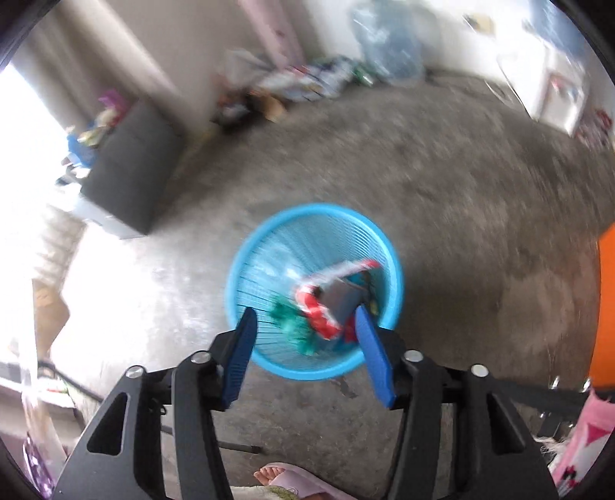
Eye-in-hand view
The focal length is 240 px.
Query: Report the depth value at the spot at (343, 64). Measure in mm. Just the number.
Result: 748
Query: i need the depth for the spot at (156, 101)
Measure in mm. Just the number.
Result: 835
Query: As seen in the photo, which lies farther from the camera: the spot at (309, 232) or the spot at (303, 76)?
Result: spot at (303, 76)
